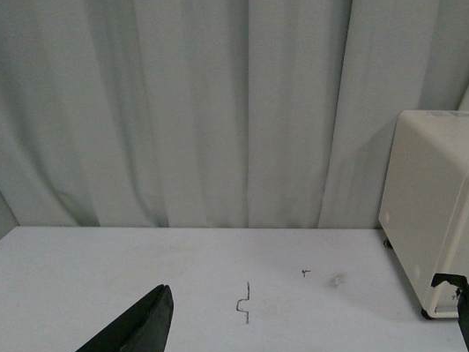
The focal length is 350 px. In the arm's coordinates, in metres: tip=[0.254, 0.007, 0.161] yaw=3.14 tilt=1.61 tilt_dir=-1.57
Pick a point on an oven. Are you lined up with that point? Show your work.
Oven: at (444, 199)
Spot straight below the gripper: below the image
Offset right in the image: about 0.165 m
Offset up in the image: about 0.238 m
Image right, in the arm's axes = (cos(yaw), sin(yaw)) = (cos(3.14), sin(3.14)) = (-1.000, 0.002)
Image up, in the arm's axes = (-sin(yaw), cos(yaw)) = (-0.002, -1.000)
Move = offset right * image right + offset up * image up = 0.165 * (-1.000, 0.002) + 0.238 * (-0.002, -1.000) = (-0.165, -0.238) m
New position = tip + move = (0.254, 0.007) + (-0.165, -0.238) = (0.089, -0.231) m
Distance to move = sqrt((-0.165)^2 + (-0.238)^2) = 0.290 m
Lined up (within 0.02 m)? 0.290 >= 0.02, so no
